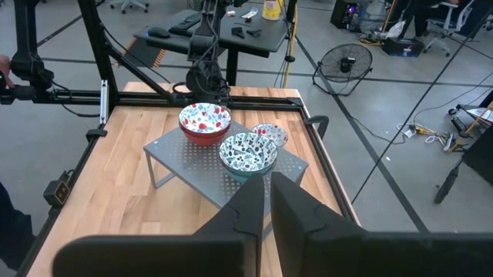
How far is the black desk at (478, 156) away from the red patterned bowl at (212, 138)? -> ~248.9 cm
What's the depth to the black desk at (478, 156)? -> ~203.4 cm
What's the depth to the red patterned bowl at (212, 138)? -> ~56.1 cm
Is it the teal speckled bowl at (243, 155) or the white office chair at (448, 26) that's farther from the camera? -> the white office chair
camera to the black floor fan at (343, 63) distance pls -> ~272.6 cm
